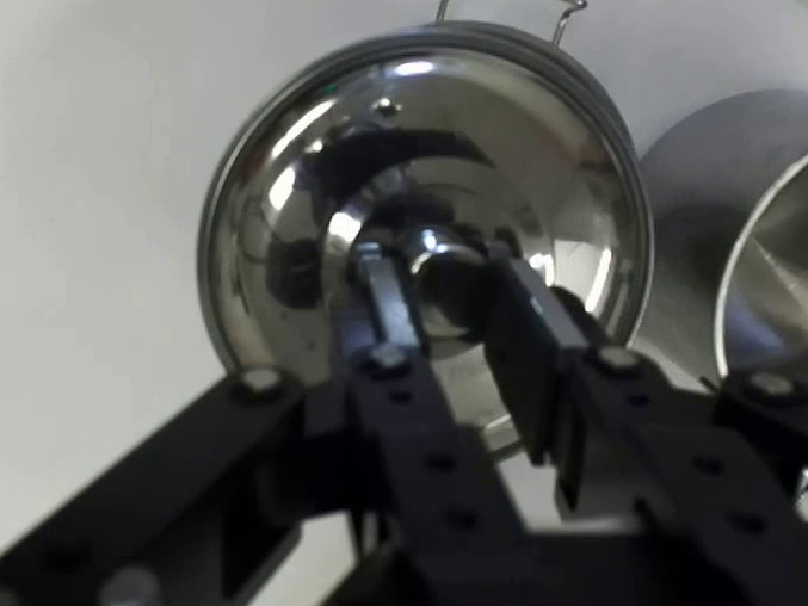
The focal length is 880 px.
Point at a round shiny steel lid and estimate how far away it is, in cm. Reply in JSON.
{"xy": [442, 142], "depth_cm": 17.9}
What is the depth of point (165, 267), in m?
0.273
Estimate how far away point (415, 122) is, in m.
0.179
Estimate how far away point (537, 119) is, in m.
0.180
